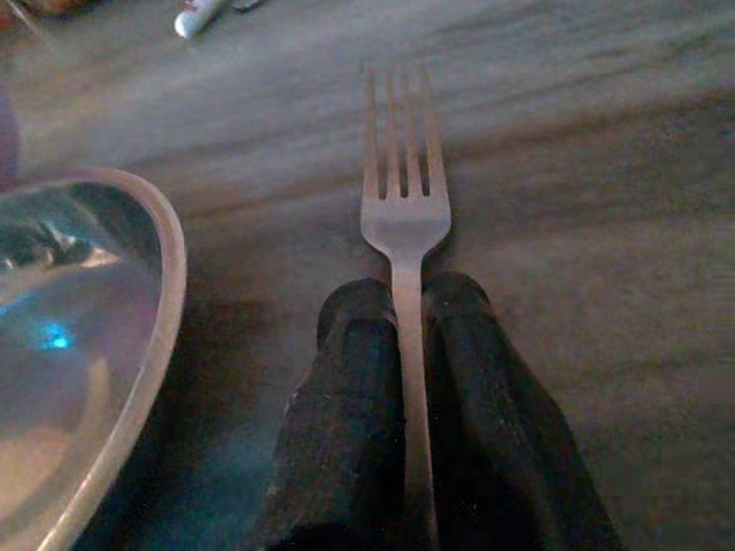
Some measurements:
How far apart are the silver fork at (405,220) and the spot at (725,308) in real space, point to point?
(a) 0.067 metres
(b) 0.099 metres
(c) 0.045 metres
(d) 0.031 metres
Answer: (a)
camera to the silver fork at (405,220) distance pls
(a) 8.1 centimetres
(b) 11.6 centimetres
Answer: (b)
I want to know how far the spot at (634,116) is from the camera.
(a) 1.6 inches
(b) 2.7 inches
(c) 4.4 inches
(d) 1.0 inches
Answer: (c)
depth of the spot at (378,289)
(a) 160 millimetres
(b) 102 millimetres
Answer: (b)
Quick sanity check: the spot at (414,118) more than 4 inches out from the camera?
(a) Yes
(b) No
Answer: (a)
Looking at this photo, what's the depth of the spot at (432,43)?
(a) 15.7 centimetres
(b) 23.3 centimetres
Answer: (a)
